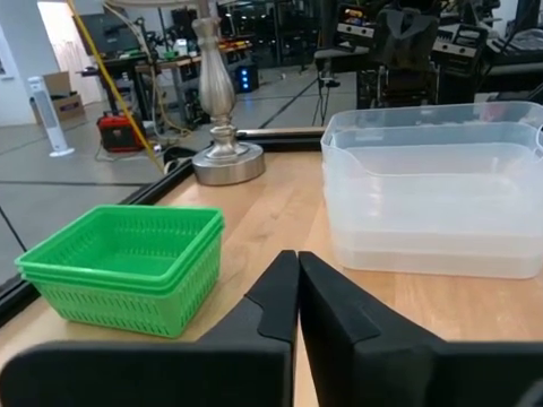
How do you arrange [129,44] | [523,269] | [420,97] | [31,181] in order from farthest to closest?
1. [129,44]
2. [31,181]
3. [420,97]
4. [523,269]

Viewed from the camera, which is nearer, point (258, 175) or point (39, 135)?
point (258, 175)

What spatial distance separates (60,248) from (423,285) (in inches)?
13.29

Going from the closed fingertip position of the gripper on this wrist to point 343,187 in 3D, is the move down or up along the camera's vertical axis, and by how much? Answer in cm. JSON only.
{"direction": "up", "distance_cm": 3.5}

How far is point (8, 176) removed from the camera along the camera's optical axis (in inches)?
153.30

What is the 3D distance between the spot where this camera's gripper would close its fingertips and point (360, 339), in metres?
0.052

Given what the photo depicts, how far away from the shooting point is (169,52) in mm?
4674

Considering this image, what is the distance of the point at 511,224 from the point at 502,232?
0.010 metres

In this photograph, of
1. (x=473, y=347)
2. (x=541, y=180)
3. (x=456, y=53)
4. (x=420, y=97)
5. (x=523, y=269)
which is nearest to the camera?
(x=473, y=347)

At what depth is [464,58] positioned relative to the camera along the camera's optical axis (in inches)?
17.93

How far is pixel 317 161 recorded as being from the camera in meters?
0.669

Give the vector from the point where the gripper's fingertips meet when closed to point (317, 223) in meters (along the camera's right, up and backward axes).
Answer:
(0.050, -0.005, -0.350)

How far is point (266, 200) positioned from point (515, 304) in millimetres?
326

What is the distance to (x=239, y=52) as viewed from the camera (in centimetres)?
522.7

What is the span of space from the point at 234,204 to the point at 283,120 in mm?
3495

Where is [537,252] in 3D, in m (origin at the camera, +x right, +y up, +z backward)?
(0.226, -0.042, -0.315)

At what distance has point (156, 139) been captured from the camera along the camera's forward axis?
440.7 centimetres

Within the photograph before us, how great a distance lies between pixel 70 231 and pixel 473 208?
36.9 centimetres

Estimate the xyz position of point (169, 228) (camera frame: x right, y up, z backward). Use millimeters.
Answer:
(-107, -27, -378)

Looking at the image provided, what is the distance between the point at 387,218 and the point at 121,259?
279mm

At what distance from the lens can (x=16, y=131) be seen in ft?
16.843

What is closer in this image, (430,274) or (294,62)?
(430,274)

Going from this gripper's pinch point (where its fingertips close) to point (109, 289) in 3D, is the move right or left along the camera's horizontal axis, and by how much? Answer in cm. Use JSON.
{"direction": "left", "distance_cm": 13.5}

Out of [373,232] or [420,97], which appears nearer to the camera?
[373,232]

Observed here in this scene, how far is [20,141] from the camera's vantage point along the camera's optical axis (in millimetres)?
5057

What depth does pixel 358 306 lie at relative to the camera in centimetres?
7.0

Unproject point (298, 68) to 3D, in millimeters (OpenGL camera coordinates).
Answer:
(382, 1976, -5385)
